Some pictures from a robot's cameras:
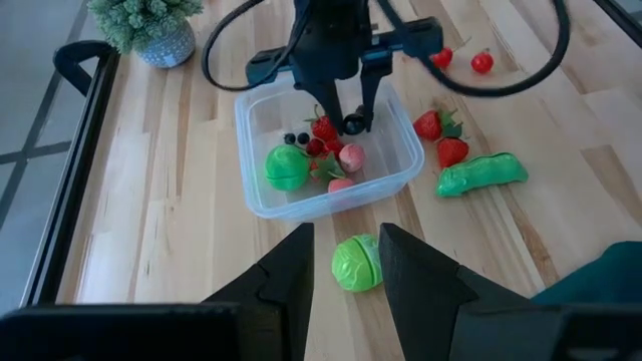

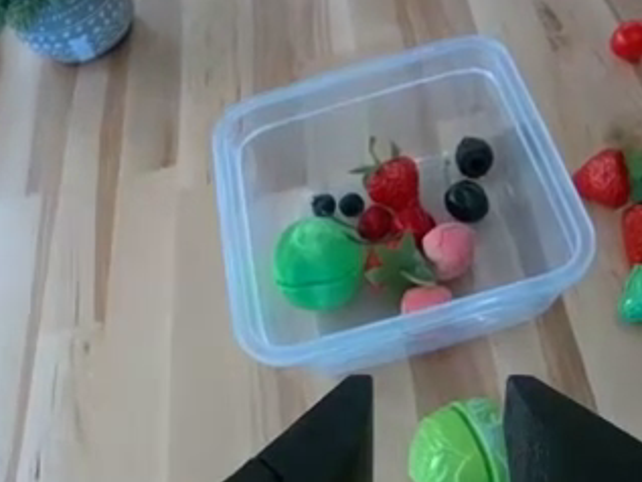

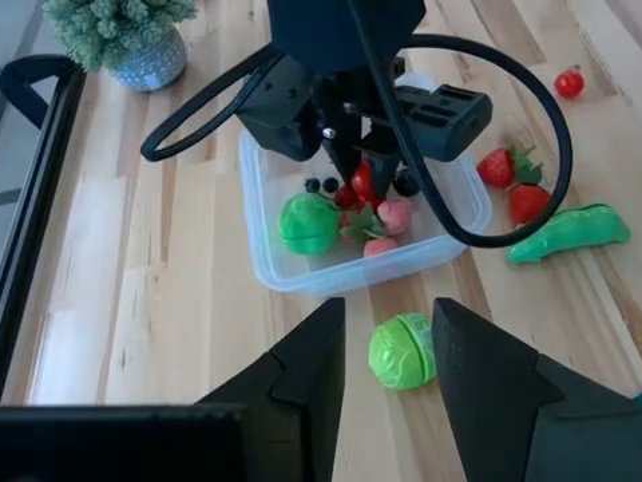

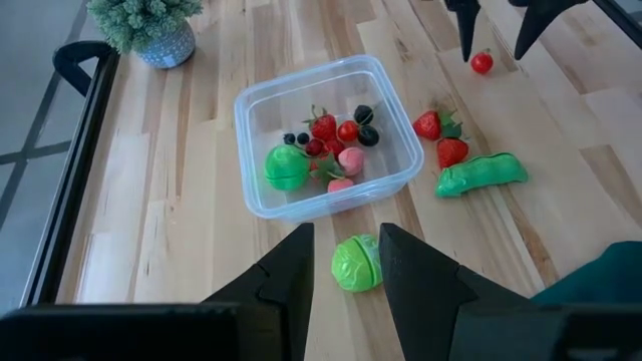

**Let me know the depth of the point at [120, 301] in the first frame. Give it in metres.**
0.350 meters.

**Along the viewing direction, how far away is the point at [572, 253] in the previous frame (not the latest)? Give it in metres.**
0.324 meters.

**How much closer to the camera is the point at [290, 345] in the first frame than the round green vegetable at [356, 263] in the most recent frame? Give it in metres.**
0.222 meters.

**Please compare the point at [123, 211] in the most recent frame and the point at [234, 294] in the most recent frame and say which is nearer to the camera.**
The point at [234, 294] in the most recent frame.

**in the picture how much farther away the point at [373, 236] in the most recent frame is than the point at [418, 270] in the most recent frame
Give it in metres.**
0.262 meters.

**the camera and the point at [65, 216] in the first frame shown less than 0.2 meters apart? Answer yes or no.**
No.

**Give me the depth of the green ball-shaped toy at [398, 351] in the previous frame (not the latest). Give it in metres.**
0.286 meters.

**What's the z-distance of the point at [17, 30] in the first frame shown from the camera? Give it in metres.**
2.485 meters.

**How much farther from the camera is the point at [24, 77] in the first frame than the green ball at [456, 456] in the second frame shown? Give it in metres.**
1.884 meters.

